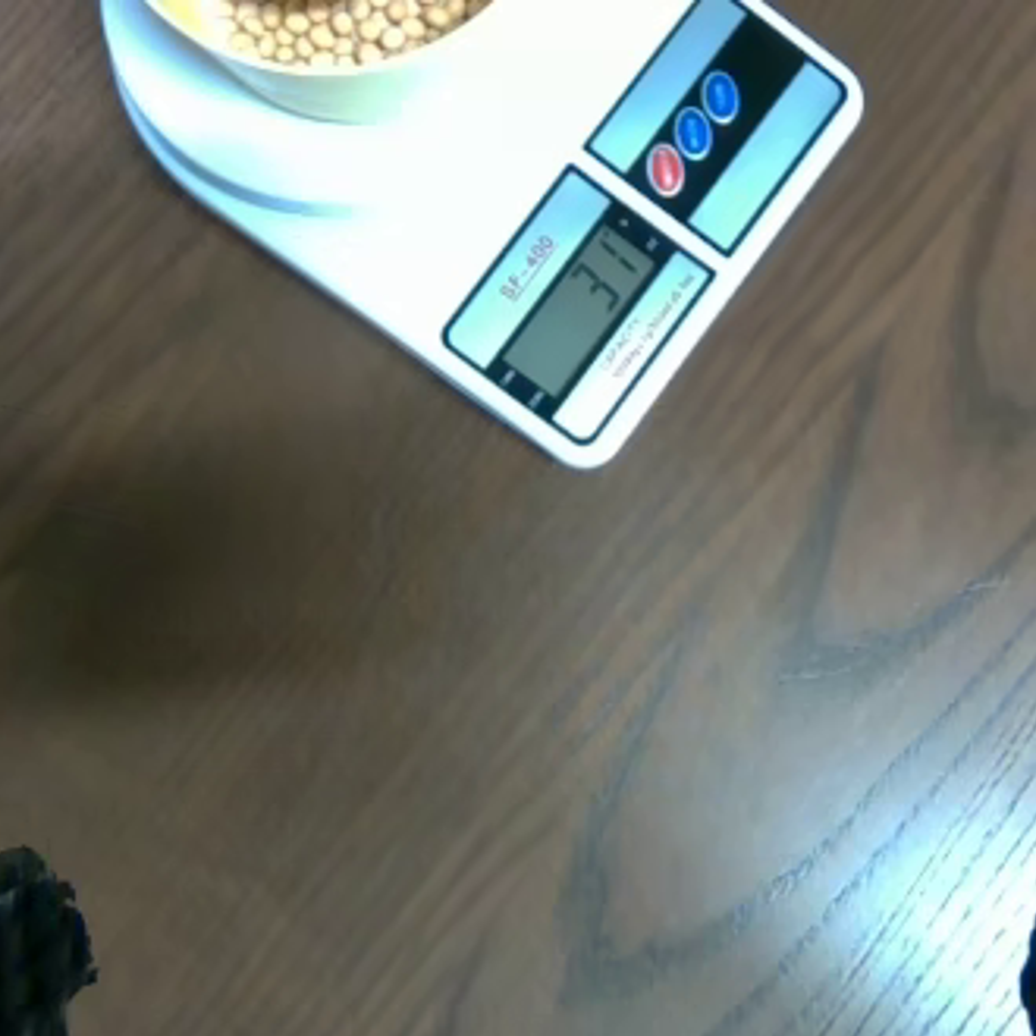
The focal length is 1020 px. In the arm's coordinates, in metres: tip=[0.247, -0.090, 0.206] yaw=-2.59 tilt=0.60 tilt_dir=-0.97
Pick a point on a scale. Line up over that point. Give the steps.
Scale: pixel (541, 221)
Where the gripper would land: (579, 776)
Offset right in the image: about -0.013 m
Offset up in the image: about 0.164 m
Image right, in the arm's axes = (cos(yaw), sin(yaw)) = (cos(-2.59), sin(-2.59)) = (-0.852, -0.524)
Image up, in the arm's axes = (-sin(yaw), cos(yaw)) = (0.524, -0.852)
Move = offset right * image right + offset up * image up = -0.013 * (-0.852, -0.524) + 0.164 * (0.524, -0.852) = (0.097, -0.133) m
Goal = tip + move = (0.247, -0.090) + (0.097, -0.133) = (0.344, -0.223) m
Distance to move = sqrt(0.097^2 + (-0.133)^2) = 0.165 m
Already lined up (within 0.02 m)? 0.165 >= 0.02, so no
